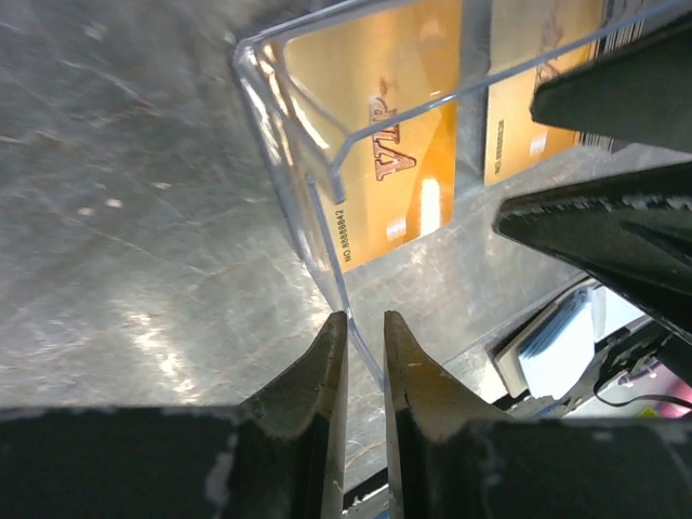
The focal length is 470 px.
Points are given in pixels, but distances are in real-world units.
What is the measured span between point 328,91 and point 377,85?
1.7 cm

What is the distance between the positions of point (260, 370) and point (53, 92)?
0.137 metres

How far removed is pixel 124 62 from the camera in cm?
11.4

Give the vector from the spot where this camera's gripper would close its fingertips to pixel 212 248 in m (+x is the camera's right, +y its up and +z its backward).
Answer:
(-0.051, 0.023, -0.010)

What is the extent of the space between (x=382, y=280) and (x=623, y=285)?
108mm

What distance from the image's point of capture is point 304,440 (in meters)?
0.050

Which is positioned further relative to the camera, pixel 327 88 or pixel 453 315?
pixel 453 315

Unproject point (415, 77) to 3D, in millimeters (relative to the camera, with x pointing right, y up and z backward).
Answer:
(23, 60, -153)

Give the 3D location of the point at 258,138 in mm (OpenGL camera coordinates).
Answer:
(-26, 36, -142)

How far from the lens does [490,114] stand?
0.579 ft

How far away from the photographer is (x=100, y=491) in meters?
0.031

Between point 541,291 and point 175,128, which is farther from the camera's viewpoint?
point 541,291

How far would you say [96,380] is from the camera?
17.1 centimetres

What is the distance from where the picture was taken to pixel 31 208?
12.5cm

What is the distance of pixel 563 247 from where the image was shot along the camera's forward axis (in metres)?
0.126

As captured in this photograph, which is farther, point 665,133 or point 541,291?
point 541,291

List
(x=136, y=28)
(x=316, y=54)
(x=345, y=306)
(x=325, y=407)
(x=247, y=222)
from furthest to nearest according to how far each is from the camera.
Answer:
1. (x=345, y=306)
2. (x=247, y=222)
3. (x=316, y=54)
4. (x=136, y=28)
5. (x=325, y=407)

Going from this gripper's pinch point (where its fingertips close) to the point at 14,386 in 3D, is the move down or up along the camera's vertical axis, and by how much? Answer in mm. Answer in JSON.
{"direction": "down", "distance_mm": 22}

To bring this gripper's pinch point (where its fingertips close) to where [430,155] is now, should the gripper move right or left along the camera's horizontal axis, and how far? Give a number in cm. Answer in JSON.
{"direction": "right", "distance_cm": 2.6}

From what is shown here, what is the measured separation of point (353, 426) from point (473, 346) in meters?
0.092

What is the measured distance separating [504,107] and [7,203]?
163 millimetres

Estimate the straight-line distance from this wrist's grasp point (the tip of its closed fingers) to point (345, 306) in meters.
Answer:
0.063

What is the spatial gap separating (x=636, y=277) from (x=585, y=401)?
0.474 m

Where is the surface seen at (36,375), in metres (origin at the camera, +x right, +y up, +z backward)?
(-0.101, -0.038, -0.157)

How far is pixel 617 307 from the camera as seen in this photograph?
0.349 meters

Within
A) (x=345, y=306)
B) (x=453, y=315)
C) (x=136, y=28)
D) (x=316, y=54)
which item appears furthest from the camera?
(x=453, y=315)

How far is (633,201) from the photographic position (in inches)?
3.98
